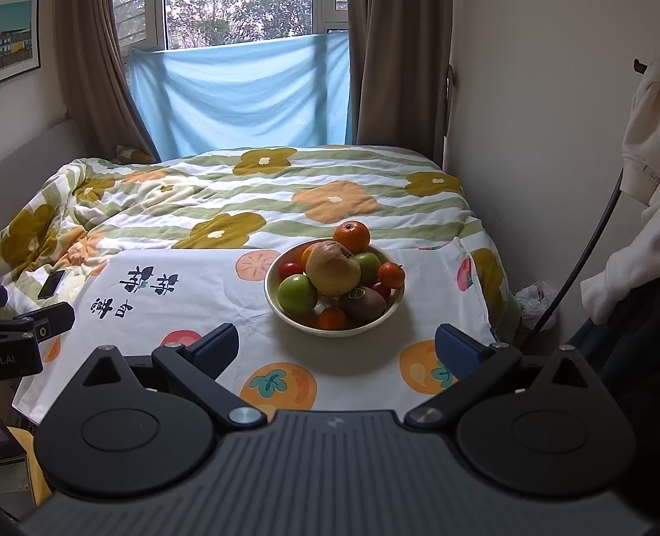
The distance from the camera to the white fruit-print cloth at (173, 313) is 0.424 meters.
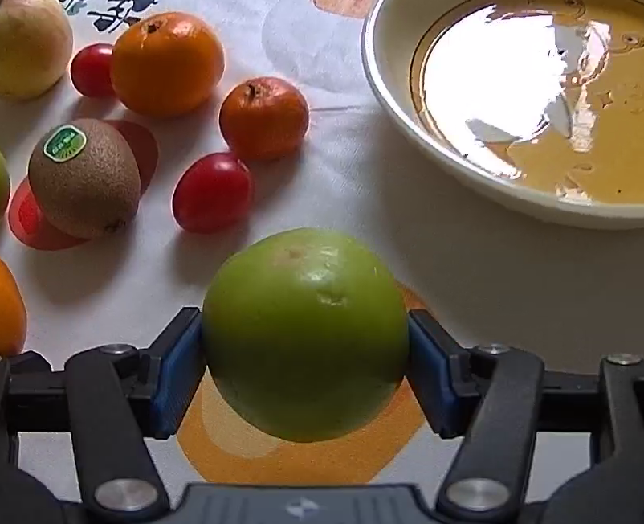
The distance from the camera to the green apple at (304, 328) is 0.117 meters.
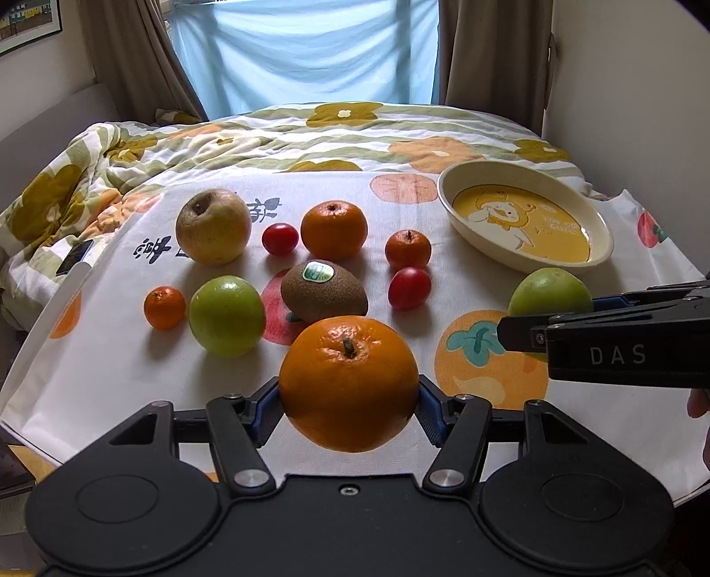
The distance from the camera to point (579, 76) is 0.796 meters.
